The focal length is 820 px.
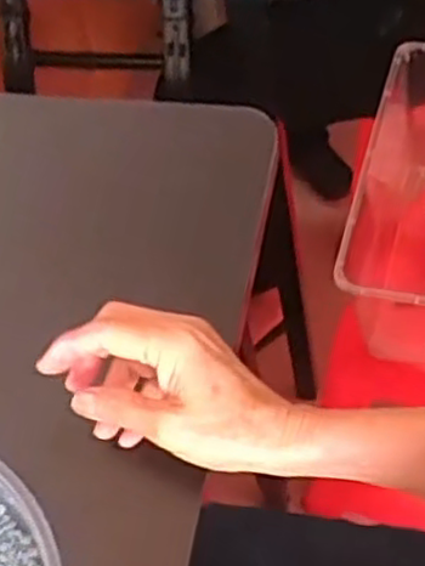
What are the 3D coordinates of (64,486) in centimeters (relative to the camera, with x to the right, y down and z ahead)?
(-8.1, 11.4, 46.6)

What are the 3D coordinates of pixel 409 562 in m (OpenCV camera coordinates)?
(0.143, 0.205, 0.573)

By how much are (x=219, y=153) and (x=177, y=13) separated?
0.309m

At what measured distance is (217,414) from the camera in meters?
0.409

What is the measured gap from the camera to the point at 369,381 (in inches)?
35.31

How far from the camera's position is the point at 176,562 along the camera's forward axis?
0.426 meters

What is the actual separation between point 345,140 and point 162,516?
112.2 cm

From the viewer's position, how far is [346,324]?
901 millimetres

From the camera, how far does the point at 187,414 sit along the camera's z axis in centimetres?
40.8

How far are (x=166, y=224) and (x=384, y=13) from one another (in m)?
0.470

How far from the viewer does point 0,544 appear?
0.430m

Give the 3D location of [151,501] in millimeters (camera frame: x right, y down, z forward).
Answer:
(-34, 123, 463)

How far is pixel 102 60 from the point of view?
2.937ft

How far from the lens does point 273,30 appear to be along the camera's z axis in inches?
37.83

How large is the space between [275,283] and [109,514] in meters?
0.803

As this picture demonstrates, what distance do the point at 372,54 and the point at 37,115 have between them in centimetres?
49.0

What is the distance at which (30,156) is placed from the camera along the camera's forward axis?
60.7 cm
